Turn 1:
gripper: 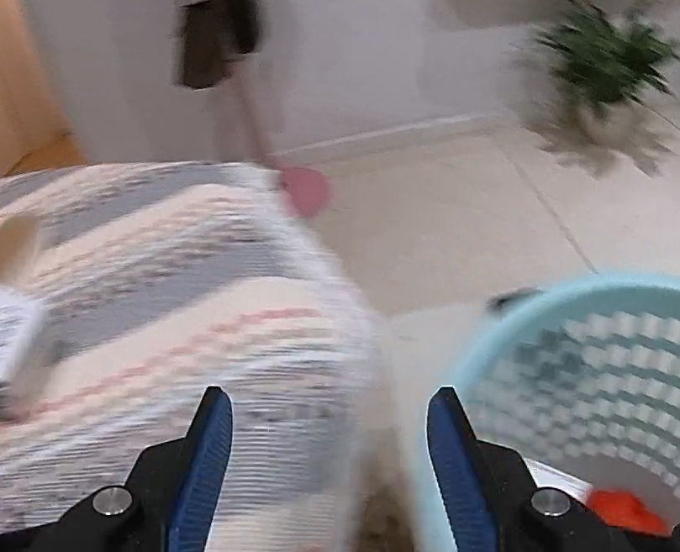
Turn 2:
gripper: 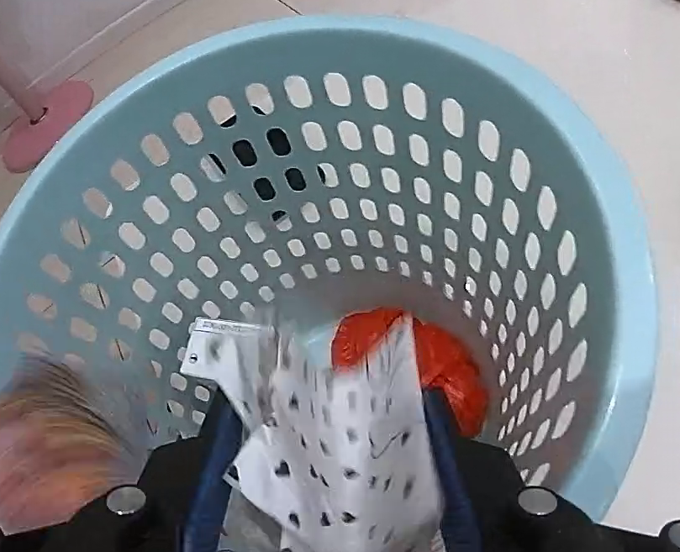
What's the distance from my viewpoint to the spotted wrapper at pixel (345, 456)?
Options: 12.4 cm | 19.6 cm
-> 12.4 cm
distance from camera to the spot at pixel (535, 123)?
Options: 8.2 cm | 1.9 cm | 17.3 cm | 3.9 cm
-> 17.3 cm
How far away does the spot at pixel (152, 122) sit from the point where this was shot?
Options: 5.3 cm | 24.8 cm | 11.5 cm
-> 24.8 cm
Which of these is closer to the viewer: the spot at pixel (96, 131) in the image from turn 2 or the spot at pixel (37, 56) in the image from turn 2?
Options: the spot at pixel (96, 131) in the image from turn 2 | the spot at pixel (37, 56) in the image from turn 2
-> the spot at pixel (96, 131) in the image from turn 2
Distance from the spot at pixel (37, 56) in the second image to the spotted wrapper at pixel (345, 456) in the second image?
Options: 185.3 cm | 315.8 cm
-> 185.3 cm
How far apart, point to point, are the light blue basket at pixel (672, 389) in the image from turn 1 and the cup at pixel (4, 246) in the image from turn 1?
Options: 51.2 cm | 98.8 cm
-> 51.2 cm
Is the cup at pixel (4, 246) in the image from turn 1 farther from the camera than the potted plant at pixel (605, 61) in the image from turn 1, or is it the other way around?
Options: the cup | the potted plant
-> the potted plant
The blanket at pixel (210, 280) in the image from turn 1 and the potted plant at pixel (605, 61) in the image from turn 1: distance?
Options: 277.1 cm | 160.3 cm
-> 160.3 cm
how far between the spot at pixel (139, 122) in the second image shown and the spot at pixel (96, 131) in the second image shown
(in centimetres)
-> 2.3 cm
